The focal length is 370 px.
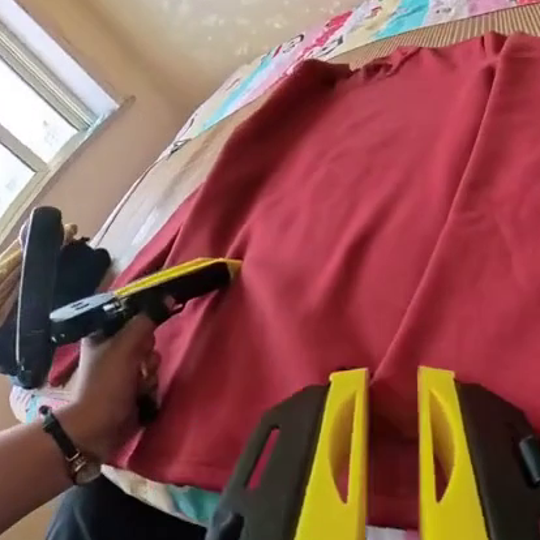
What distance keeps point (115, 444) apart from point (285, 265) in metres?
0.23

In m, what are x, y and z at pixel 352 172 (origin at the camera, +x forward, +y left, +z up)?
(0.387, -0.081, 0.105)

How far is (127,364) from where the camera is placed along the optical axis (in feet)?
1.10

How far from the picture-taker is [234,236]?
474 mm

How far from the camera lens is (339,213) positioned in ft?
1.14

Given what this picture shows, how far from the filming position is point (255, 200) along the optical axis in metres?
0.50

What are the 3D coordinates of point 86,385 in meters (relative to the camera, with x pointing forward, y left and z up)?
(0.323, 0.176, -0.093)

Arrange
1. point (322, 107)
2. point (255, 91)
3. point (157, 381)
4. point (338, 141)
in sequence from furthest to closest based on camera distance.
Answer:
point (255, 91)
point (322, 107)
point (338, 141)
point (157, 381)

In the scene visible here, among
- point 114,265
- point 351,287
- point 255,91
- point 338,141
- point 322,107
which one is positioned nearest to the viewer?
point 351,287

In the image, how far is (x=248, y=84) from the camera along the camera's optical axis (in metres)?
1.44

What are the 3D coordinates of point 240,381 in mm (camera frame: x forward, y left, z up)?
(286, 25, -85)

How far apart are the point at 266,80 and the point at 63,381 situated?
3.624 feet

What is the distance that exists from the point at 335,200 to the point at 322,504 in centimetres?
32.9

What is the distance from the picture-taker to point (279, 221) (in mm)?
410

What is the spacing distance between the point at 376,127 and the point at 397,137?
5.9cm

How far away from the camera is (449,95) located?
395mm

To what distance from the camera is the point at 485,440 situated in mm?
71

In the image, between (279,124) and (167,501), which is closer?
(167,501)

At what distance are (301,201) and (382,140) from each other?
11.5 cm

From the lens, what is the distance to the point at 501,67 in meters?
0.30

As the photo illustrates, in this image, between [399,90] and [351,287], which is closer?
[351,287]

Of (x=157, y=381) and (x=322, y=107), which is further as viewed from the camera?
(x=322, y=107)

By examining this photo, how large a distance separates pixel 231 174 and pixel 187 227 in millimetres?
99
